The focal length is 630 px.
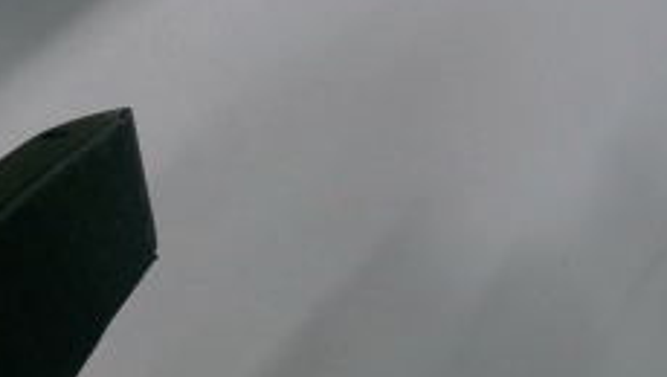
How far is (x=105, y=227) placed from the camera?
89 mm

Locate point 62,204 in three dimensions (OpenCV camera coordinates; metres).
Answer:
(-0.032, 0.002, 0.080)

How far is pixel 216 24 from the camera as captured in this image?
17.9 centimetres

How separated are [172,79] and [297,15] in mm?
38

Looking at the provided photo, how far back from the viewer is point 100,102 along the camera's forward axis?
177 millimetres

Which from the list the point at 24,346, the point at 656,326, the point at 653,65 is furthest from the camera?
the point at 653,65

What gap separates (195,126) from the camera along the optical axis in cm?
16.6

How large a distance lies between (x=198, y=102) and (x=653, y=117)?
0.11 meters

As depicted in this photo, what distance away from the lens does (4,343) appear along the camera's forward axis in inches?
2.81

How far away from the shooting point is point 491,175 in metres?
0.14

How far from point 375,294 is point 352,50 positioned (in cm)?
6.5

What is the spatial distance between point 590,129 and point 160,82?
11.2 centimetres

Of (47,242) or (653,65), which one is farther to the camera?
(653,65)

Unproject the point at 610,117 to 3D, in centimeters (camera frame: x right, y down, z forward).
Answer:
(6.4, -1.6, 14.0)

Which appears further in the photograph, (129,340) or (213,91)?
(213,91)

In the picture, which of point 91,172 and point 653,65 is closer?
point 91,172

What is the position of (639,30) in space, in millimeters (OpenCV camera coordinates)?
(76, -39, 147)

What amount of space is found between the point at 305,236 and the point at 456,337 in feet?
0.13

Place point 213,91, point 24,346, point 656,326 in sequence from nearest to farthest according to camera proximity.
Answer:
1. point 24,346
2. point 656,326
3. point 213,91

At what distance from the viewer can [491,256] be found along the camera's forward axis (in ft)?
0.44

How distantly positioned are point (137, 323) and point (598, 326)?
0.10 m

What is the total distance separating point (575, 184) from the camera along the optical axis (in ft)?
0.44

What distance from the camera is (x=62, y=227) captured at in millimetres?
80
